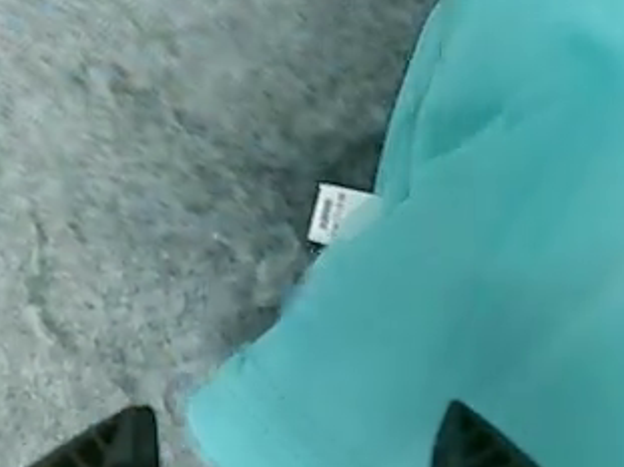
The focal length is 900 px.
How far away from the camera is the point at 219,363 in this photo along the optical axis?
0.220 m

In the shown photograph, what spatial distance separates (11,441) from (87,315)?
3.8cm

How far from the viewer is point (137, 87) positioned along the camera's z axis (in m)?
0.230

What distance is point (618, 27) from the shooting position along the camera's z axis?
0.186 metres

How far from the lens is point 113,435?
0.395 ft

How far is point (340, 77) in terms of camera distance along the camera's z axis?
0.225 meters

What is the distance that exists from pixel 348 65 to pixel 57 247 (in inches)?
3.39

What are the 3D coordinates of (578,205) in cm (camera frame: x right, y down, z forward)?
(5.1, -0.5, 18.1)

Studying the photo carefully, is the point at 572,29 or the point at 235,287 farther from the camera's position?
the point at 235,287

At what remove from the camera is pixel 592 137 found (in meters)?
0.183

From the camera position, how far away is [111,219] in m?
0.227

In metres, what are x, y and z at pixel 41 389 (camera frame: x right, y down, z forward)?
(-0.069, 0.040, 0.224)

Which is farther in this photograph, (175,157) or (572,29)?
(175,157)

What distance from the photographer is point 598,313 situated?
0.176 m

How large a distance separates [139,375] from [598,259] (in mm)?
110

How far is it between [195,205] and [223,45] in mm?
41

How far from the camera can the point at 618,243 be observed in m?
0.179

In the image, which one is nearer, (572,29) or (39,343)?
(572,29)

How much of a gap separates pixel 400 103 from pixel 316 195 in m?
0.029

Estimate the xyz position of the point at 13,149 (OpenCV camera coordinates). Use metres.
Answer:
(-0.078, -0.022, 0.232)
